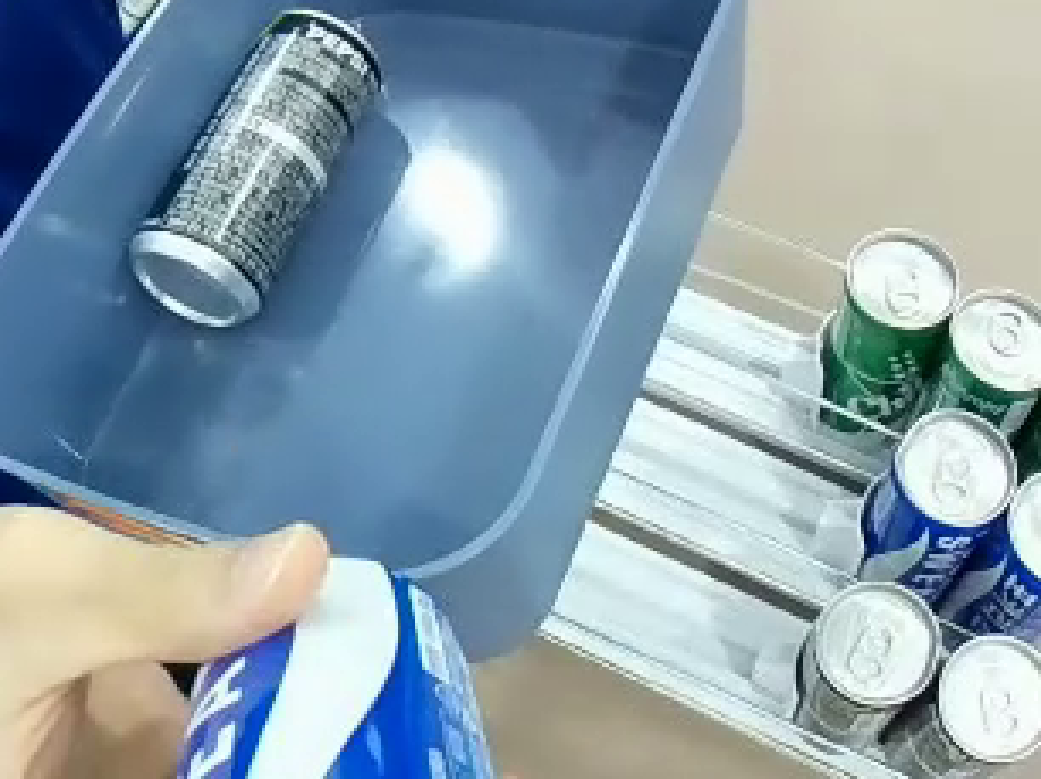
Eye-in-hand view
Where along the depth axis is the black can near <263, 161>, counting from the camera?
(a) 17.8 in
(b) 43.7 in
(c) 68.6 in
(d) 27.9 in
(a) 17.8 in
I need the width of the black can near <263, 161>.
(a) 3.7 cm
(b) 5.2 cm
(b) 5.2 cm
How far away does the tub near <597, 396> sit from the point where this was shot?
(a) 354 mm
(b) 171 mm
(a) 354 mm
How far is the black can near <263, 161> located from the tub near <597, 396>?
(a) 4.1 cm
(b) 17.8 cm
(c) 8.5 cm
(b) 17.8 cm
